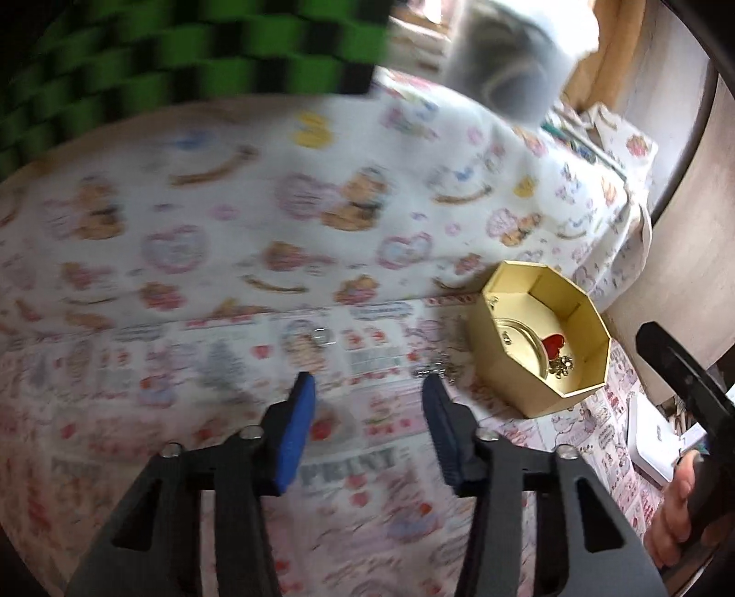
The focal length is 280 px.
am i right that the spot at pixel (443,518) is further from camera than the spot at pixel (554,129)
nope

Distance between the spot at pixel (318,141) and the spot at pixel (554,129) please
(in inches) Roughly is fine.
9

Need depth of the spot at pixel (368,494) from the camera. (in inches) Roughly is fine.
5

